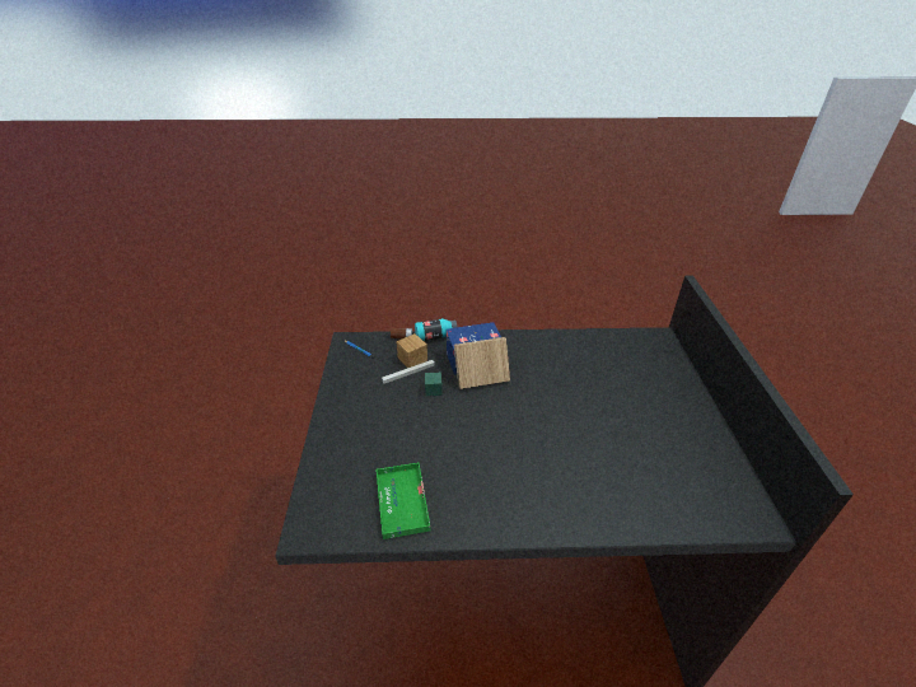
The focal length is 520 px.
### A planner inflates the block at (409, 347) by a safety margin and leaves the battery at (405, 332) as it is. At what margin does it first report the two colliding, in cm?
3.6 centimetres.

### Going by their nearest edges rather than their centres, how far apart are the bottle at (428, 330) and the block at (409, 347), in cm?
1.9 centimetres.

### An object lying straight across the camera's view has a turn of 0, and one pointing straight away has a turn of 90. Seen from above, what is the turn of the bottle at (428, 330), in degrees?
15 degrees.

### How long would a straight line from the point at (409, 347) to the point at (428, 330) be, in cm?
9.2 centimetres.

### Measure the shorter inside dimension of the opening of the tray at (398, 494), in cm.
7.5 centimetres.

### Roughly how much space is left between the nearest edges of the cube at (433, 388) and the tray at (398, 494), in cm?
19.0 centimetres.

